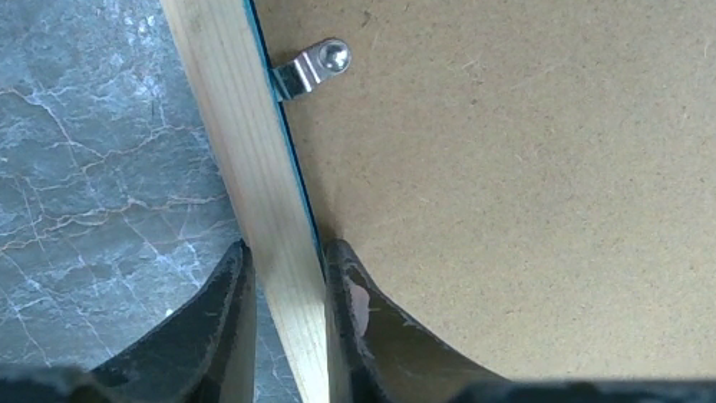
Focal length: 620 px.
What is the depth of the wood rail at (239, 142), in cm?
13.2
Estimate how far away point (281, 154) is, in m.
0.137
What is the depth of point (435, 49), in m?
0.137
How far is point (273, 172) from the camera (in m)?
0.138
